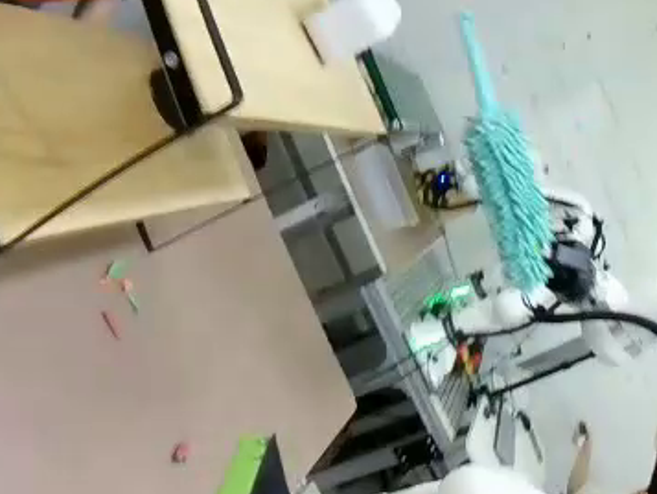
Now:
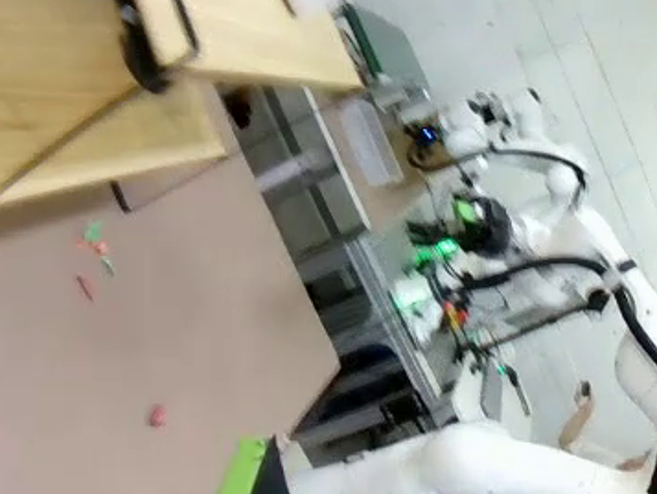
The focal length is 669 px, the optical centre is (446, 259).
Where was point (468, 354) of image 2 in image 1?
[482, 399]
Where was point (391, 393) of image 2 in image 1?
[404, 436]
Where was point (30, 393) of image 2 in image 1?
[54, 425]
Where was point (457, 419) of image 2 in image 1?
[470, 461]
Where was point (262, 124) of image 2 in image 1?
[278, 168]
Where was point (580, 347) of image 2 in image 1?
[593, 393]
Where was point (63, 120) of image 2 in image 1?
[95, 159]
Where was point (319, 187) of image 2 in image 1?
[333, 230]
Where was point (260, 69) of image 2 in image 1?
[293, 115]
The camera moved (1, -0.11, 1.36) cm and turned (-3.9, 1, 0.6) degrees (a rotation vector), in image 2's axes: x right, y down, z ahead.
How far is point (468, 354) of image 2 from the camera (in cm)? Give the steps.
Match in image 1: (482, 399)
Lens distortion: small
With the camera's turn undone = (482, 399) rotated by (3.9, -1, -0.6) degrees = (471, 352)
Disparity in x = 471 − 468 = 3 px, too small to triangulate
Estimated depth ≈ 265.8 cm
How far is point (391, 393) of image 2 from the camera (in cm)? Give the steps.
Match in image 1: (404, 436)
Lens distortion: small
With the camera's turn undone = (404, 436) rotated by (3.9, -1, -0.6) degrees = (395, 389)
Disparity in x = 395 − 391 = 4 px, too small to triangulate
Estimated depth ≈ 228.7 cm
